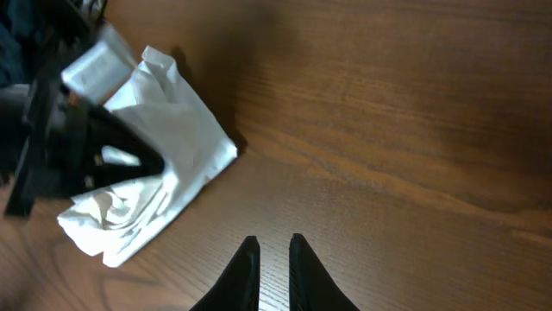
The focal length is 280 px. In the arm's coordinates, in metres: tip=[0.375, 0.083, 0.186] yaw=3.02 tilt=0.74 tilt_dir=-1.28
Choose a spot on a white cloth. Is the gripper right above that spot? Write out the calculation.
White cloth: at (117, 216)
Where the gripper would land: (342, 235)
Error right in the picture ≈ -0.245 m
Error up in the picture ≈ 0.017 m
Picture right, in the arm's axes = (cos(yaw), sin(yaw)) = (cos(3.02), sin(3.02)) = (-0.993, 0.121)
Picture up, in the arm's axes = (-sin(yaw), cos(yaw)) = (-0.121, -0.993)
Move = error right · picture right + error up · picture up = -0.245 · (-0.993, 0.121) + 0.017 · (-0.121, -0.993) = (0.241, -0.047) m
New position = tip + move = (0.375, 0.083) + (0.241, -0.047) = (0.616, 0.036) m
Length of the move = √(0.241² + (-0.047)²) = 0.246 m
Lined up (within 0.02 m)? 0.246 ≥ 0.02, so no
